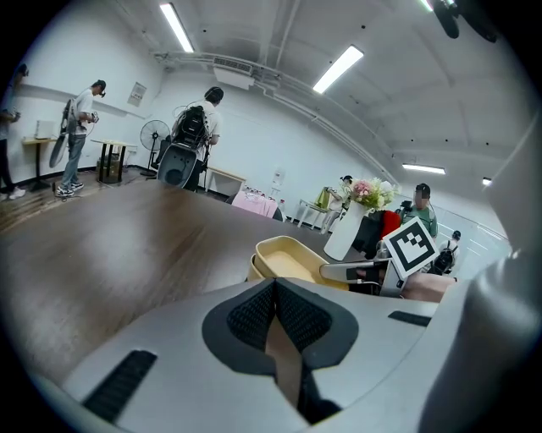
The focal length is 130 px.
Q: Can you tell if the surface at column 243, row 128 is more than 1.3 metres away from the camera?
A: Yes
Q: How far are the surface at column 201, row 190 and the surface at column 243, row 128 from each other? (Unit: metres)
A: 1.84 metres
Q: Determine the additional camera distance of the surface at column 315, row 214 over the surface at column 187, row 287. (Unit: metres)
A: 3.42 metres
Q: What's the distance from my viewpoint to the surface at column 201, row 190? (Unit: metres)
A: 2.91 metres
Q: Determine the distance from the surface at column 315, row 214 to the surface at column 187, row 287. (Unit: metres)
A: 3.70 metres
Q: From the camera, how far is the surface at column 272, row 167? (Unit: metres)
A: 3.05 metres
